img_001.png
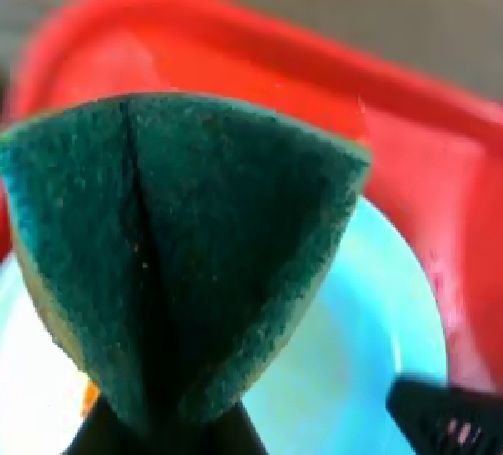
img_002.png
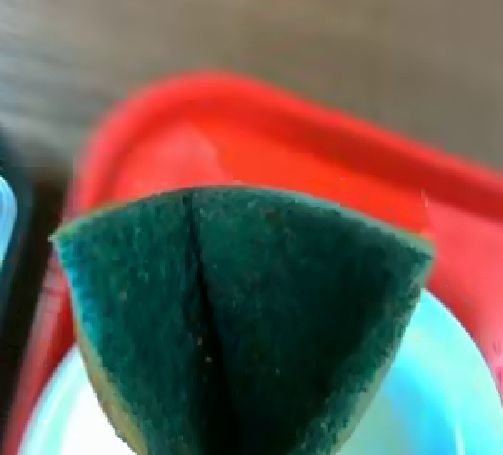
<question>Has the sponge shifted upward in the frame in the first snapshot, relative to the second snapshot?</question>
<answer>yes</answer>
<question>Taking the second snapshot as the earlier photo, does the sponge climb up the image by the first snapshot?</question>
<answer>yes</answer>
